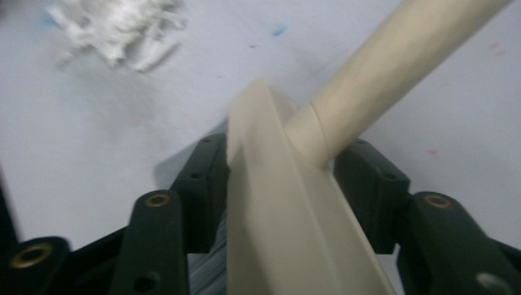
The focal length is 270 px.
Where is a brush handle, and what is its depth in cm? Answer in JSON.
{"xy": [429, 26], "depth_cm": 6.9}
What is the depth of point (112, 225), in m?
0.167
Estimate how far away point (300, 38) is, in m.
0.192
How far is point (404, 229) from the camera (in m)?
0.072
